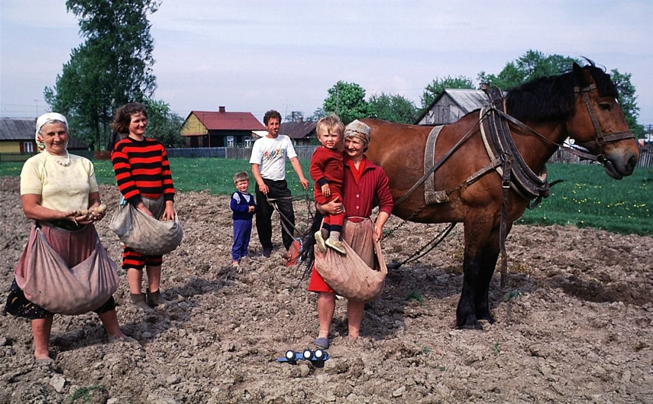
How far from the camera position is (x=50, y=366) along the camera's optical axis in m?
3.99

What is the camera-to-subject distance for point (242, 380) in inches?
155

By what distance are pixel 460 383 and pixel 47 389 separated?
2508 millimetres

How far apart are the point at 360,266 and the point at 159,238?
1.78 m

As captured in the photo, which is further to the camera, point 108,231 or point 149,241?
point 108,231

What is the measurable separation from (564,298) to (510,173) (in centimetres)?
179

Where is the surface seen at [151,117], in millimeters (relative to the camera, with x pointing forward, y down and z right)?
(55750, -7600, -15814)

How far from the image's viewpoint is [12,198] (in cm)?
1458

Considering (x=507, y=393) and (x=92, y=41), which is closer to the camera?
(x=507, y=393)

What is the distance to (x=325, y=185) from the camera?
4.30 meters

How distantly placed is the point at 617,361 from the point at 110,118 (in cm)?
4961

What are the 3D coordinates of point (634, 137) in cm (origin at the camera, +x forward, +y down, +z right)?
(480, -50, 239)

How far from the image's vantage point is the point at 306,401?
11.9 feet

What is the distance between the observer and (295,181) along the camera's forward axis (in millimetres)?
18219

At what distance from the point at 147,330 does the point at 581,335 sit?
11.4ft

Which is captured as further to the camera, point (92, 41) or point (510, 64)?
point (510, 64)

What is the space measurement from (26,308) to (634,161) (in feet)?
14.8

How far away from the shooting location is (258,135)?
69.4 meters

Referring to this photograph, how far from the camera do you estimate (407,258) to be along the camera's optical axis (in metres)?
7.52

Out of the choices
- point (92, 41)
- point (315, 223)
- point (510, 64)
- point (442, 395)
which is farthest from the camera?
point (510, 64)

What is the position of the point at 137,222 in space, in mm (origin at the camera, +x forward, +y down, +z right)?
(5031, 168, -1538)

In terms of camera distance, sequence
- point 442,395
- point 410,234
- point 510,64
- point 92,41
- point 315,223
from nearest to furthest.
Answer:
point 442,395 < point 315,223 < point 410,234 < point 92,41 < point 510,64

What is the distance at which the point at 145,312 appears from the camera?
5250mm
